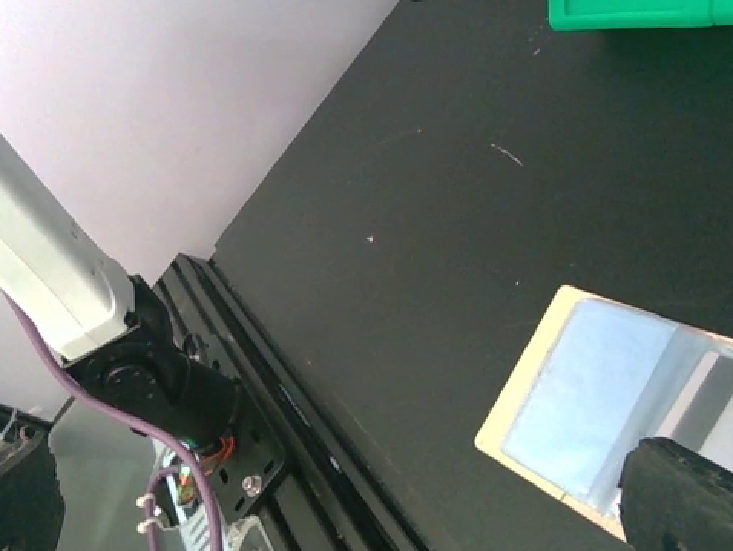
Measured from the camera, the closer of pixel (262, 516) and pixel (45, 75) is pixel (262, 516).
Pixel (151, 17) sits 25.2 inches from the camera.
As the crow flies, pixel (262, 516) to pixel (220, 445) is 2.8 inches.
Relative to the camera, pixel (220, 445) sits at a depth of 18.4 inches.
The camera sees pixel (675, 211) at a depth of 13.3 inches.
